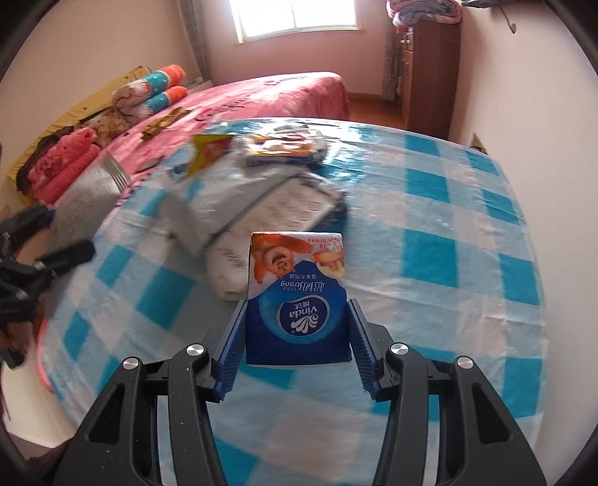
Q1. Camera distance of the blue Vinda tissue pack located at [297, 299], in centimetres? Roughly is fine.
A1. 11 cm.

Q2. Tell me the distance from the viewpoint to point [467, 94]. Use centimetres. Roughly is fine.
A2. 79 cm.

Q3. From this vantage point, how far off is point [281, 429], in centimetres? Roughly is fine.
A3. 12 cm.

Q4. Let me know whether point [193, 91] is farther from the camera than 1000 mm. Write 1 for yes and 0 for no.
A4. 1

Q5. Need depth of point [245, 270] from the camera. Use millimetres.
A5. 170 mm.

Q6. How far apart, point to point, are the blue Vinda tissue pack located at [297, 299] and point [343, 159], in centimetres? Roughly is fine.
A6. 24 cm.

